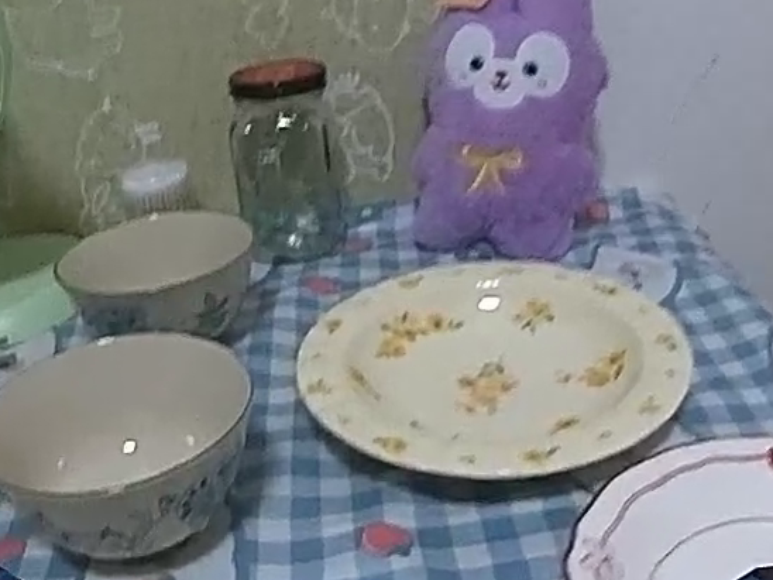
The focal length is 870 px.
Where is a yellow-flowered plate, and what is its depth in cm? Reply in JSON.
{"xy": [454, 369], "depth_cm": 48.6}
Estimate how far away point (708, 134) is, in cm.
71.2
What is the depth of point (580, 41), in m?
0.590
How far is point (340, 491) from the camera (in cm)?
40.8
